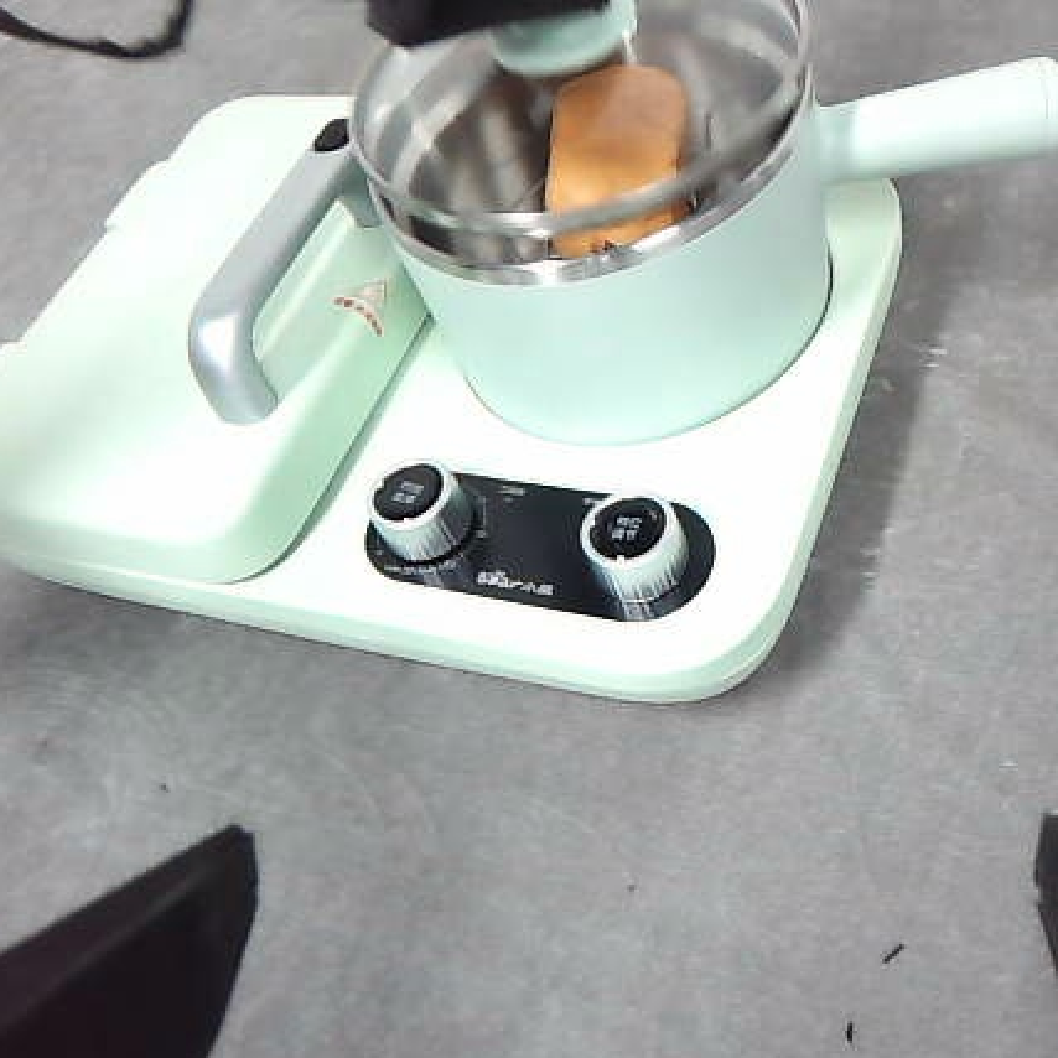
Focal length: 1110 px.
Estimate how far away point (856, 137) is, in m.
0.385
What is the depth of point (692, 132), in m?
0.368
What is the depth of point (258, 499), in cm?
40.3
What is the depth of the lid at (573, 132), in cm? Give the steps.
Real span ≈ 14.7 cm
Edges: (368, 175), (807, 84)
Span in pixels = √((807 − 368)² + (175 − 84)²) = 448 px
Distance = focal length × real span / span in pixels = 1110 × 14.7 / 448 = 36.4 cm
